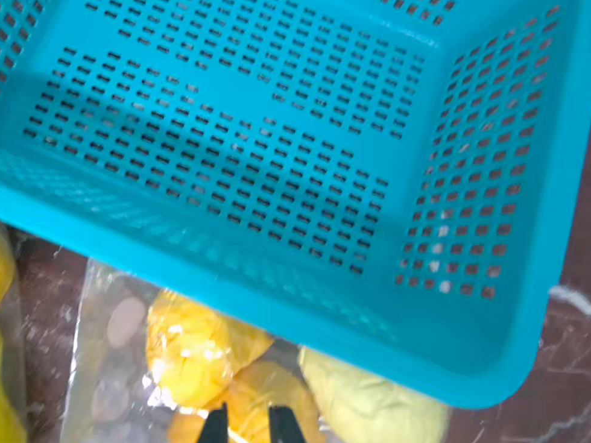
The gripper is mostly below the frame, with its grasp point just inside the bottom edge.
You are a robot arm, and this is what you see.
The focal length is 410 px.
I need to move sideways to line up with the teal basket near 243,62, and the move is 6 millimetres to the left.
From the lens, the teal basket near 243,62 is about 306 millimetres away.
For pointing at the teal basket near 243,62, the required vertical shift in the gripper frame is up.
